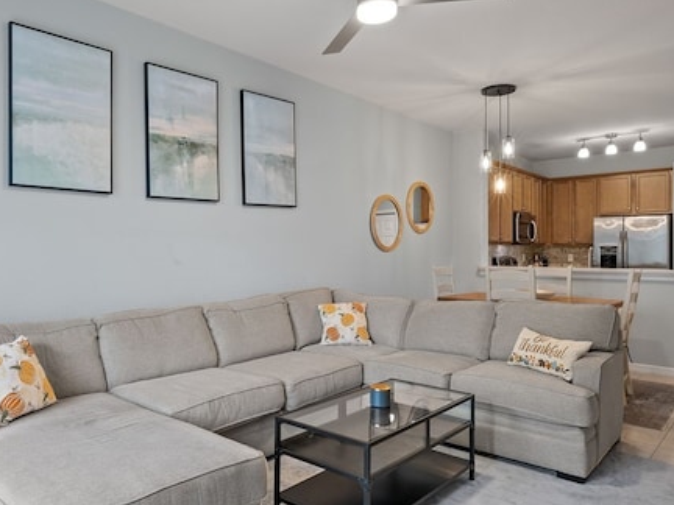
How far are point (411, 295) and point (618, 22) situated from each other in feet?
10.8

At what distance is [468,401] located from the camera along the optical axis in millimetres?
3095

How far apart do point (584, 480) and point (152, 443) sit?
2251mm

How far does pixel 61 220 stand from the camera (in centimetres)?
293

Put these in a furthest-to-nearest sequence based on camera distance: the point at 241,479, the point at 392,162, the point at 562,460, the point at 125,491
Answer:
the point at 392,162 → the point at 562,460 → the point at 241,479 → the point at 125,491

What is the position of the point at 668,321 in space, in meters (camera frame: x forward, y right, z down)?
(5.42, 3.10, 0.66)

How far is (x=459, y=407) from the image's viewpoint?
3.27 metres

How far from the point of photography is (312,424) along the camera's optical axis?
2386 mm

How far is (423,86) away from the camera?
492 cm

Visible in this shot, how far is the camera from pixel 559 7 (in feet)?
11.1

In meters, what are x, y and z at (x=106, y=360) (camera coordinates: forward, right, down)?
(2.79, -1.26, 0.59)

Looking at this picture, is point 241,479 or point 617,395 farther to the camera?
point 617,395

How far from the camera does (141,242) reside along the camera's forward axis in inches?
132

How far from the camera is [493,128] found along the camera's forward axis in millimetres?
6513

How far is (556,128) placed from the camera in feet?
21.4

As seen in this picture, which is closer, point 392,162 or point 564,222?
point 392,162

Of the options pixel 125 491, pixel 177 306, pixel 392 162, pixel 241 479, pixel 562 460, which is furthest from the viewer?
pixel 392 162

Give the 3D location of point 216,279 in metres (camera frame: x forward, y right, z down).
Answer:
(3.85, -0.90, 0.20)

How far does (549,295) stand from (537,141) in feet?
9.79

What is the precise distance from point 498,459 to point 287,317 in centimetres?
166

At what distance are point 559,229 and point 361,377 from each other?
19.4 ft

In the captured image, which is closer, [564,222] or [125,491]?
[125,491]

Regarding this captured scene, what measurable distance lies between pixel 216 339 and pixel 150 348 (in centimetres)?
51
